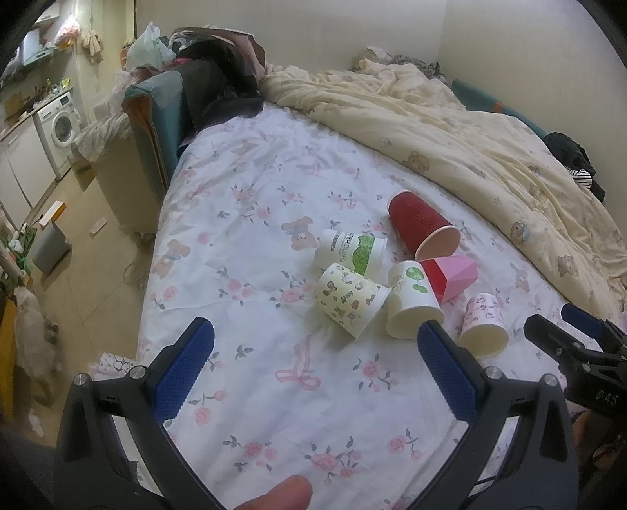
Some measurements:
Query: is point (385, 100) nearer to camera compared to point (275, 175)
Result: no
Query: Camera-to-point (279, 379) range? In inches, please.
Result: 9.0 inches
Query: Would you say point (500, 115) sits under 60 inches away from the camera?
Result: yes
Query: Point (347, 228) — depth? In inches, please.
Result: 15.5 inches
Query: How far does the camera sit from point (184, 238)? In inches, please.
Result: 12.6 inches
